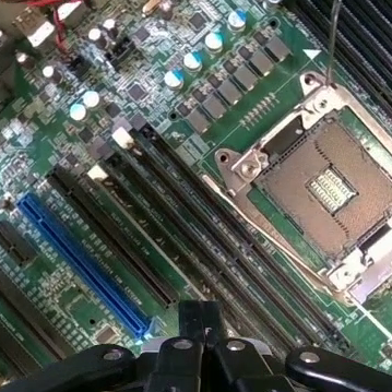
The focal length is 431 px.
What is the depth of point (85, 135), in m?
0.219
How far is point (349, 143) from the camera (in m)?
0.208
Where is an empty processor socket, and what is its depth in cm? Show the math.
Position in the image: (324, 188)
Edge pixels: (293, 146), (372, 234)
Span in pixels = sqrt((372 - 293)^2 + (234 - 146)^2) = 118 px
Real span: about 5.7 cm
Distance from the camera = focal length * real span / span in pixels = 431 * 5.7 / 118 = 20.8 cm
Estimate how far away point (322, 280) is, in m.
0.208
